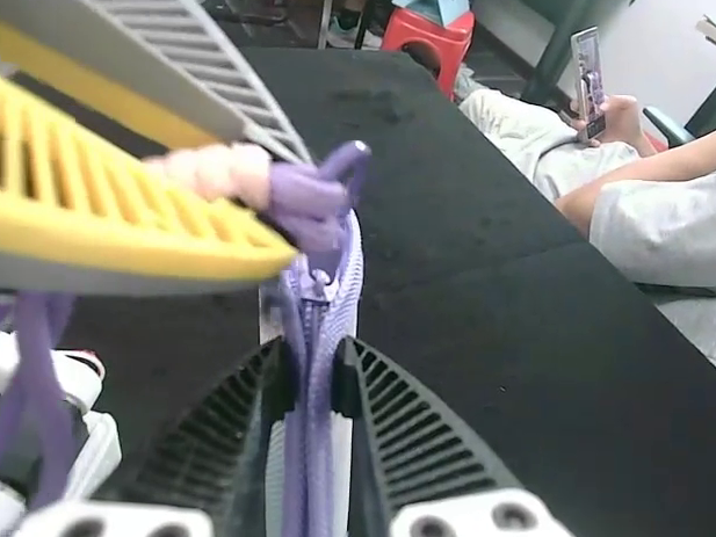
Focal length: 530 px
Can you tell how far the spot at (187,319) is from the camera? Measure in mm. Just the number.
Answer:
364
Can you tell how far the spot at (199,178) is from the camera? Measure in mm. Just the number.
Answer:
87
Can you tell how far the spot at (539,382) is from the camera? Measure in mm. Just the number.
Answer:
399
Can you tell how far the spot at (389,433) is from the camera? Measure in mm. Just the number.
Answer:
99
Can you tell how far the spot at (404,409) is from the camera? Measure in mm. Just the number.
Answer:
106
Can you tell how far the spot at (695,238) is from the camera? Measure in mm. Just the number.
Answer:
579
